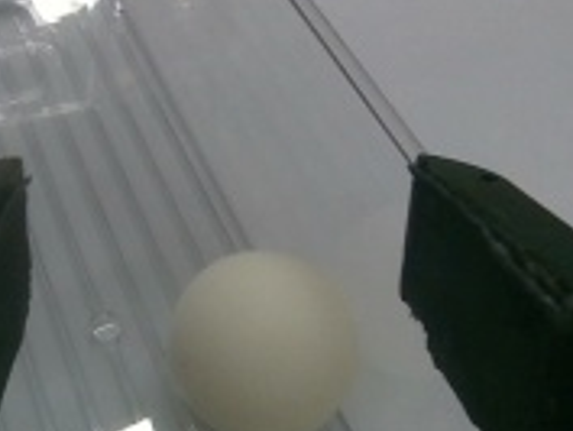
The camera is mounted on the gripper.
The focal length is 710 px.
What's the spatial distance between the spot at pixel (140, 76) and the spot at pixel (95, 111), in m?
0.021 m
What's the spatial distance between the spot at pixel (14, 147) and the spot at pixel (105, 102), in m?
0.033 m
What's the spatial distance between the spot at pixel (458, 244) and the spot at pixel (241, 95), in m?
0.144 m
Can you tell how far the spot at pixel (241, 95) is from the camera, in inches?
8.9 in
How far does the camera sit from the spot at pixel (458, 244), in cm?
9.4 cm
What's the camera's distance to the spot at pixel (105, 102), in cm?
21.0 cm
